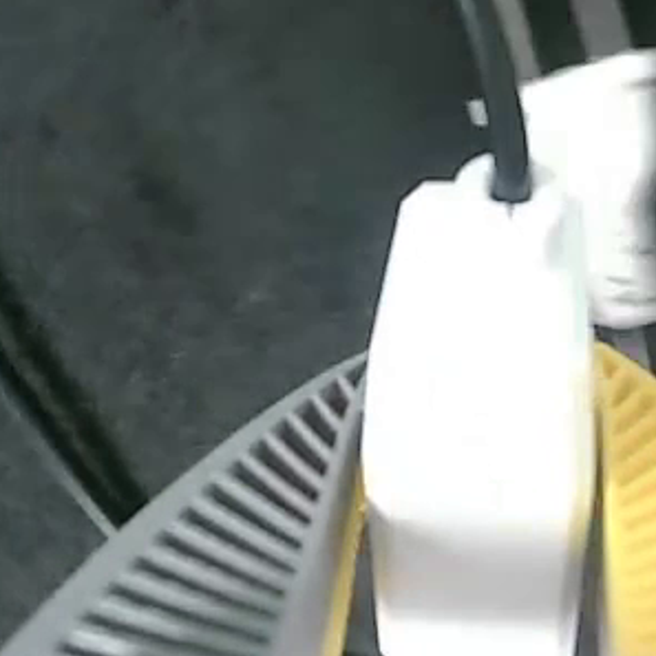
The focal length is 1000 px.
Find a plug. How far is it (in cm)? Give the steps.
Location: (480, 400)
Edge pixels: (365, 421), (593, 421)
Apparent size = 593 − 365 = 228 px
Physical size ≈ 2.4 cm
Depth = focal length × physical size / apparent size = 1000 × 2.4 / 228 = 10.5 cm
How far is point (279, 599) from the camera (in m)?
0.087
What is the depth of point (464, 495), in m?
0.104
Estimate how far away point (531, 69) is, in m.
0.149
